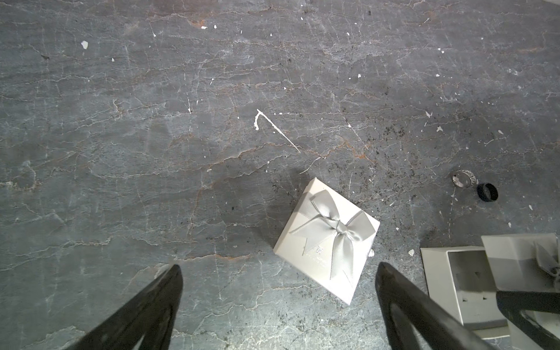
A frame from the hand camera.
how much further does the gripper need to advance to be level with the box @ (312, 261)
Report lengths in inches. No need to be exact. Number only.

2

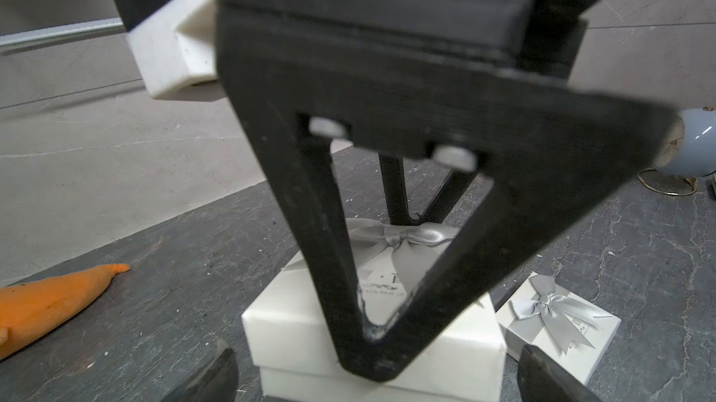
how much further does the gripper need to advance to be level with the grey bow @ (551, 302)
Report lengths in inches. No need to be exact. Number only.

5

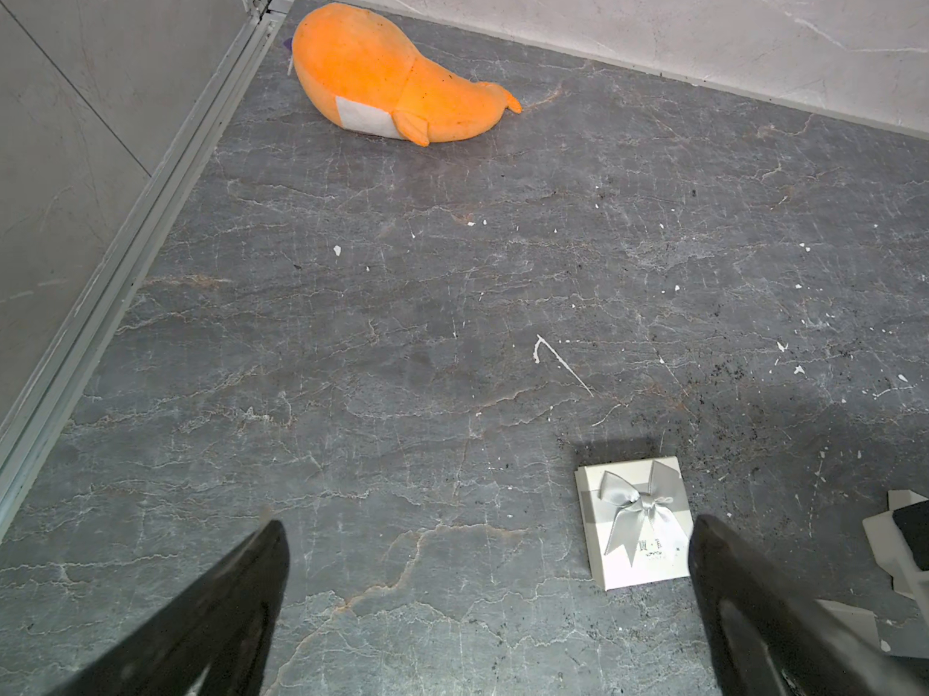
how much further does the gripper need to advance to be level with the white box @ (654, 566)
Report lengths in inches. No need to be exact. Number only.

5

